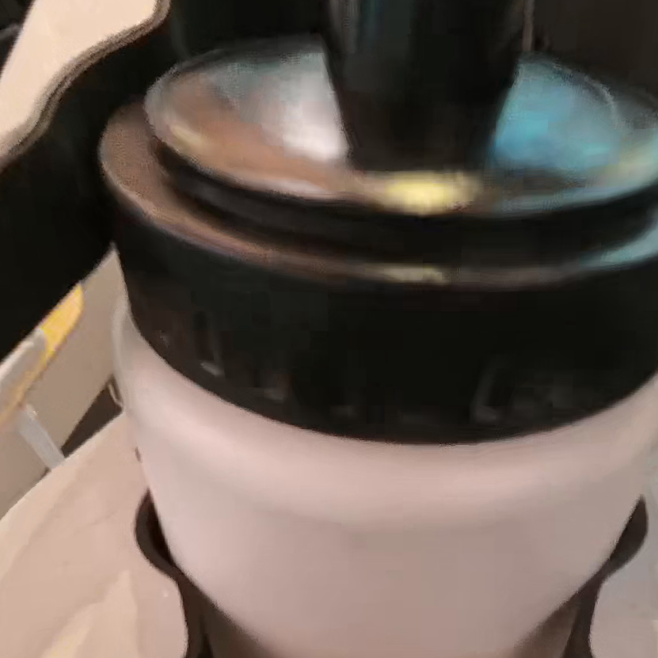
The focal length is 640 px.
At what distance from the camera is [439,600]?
62mm

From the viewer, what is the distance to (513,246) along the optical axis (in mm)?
52

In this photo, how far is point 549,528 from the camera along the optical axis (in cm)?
6.0

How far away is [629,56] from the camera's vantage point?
9.5cm

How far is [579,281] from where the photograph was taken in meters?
0.05
